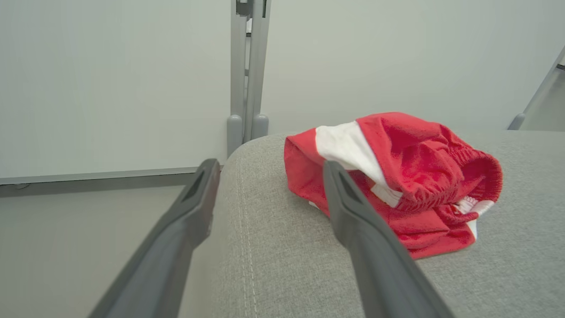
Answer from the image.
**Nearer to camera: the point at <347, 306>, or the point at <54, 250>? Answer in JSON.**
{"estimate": "point at <347, 306>"}

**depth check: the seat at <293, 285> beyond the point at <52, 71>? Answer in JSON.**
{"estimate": false}

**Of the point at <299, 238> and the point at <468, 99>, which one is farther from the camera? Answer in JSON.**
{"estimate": "point at <468, 99>"}

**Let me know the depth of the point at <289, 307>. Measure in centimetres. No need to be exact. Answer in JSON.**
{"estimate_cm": 20}

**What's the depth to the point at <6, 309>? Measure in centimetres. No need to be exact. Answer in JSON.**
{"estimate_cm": 43}

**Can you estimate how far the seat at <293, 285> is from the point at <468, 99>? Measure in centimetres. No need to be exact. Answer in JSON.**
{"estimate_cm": 88}

